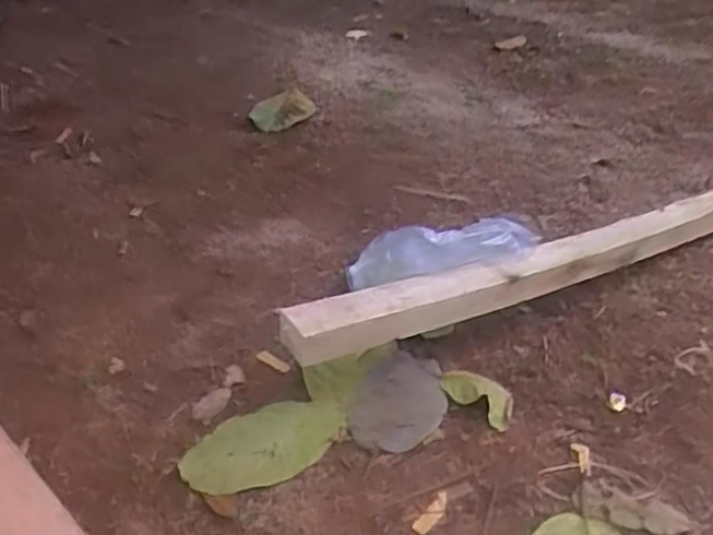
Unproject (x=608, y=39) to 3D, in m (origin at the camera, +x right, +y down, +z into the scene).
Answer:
(0.591, -0.534, 1.769)

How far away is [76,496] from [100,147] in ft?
2.868

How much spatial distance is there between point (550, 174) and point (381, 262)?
1.688ft

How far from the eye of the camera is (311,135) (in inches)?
56.39

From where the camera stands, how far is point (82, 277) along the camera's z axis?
1.106 m

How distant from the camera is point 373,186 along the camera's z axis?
1260mm

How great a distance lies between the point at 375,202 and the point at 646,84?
0.702 m

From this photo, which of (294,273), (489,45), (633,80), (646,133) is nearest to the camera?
(294,273)

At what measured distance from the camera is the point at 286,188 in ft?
4.178

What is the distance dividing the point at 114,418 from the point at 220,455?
0.153 metres

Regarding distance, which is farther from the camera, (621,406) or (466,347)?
(466,347)

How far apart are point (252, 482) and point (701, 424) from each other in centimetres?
48.8

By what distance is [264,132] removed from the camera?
4.806ft

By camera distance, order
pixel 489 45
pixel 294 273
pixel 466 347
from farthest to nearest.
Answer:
pixel 489 45 → pixel 294 273 → pixel 466 347

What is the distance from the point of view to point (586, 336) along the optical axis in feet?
3.098

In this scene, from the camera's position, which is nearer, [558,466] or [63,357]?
[558,466]

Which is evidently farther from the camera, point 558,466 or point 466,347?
point 466,347

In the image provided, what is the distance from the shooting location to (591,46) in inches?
68.89

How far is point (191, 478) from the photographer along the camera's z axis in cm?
77.7

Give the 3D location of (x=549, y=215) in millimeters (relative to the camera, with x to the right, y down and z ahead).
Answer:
(300, -81, 1171)

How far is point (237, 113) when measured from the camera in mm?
1508

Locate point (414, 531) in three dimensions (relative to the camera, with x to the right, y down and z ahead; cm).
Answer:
(5.5, 25.2, 71.7)

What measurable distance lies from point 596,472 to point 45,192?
3.447ft
